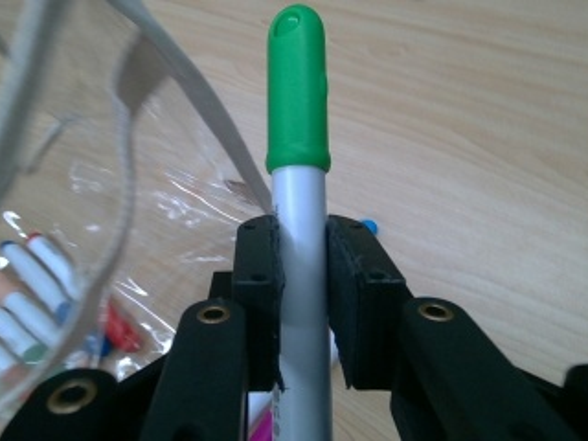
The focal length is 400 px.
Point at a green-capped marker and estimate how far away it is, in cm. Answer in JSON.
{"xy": [296, 87], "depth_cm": 11.5}
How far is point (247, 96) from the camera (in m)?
0.360
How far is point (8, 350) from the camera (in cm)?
28.0
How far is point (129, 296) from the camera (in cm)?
29.4
